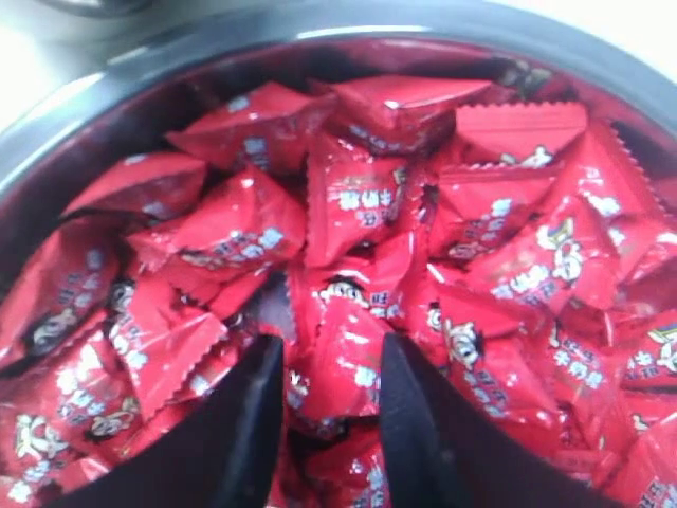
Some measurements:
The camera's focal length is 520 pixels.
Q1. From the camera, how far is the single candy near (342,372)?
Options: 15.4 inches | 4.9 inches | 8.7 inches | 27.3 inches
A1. 4.9 inches

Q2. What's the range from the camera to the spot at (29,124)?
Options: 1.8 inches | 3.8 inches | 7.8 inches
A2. 3.8 inches

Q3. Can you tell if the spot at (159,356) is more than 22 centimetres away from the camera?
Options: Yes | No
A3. No

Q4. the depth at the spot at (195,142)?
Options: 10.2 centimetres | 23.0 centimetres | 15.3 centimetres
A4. 10.2 centimetres

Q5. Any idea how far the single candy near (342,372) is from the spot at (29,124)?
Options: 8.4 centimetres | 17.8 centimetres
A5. 8.4 centimetres

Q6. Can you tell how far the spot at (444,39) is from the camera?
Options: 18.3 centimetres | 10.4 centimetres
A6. 10.4 centimetres

